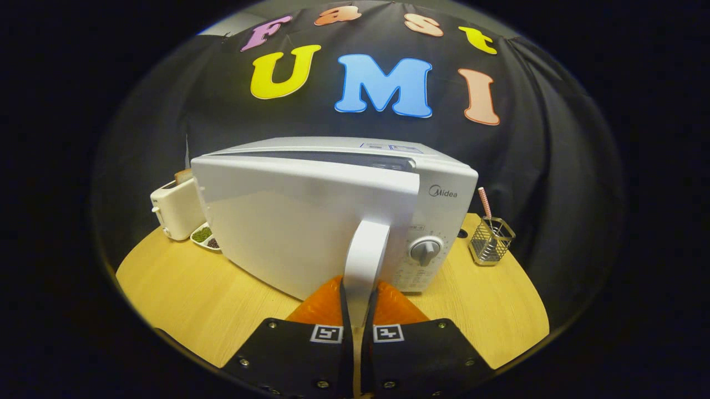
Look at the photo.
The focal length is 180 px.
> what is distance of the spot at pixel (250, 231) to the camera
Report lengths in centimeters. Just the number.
18.1
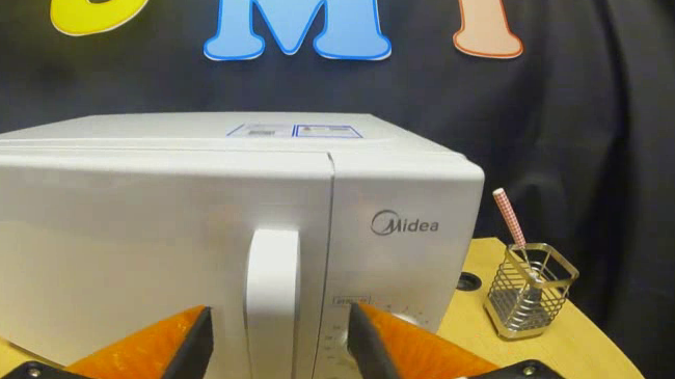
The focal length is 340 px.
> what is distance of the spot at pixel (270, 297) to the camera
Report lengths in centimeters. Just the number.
11.9
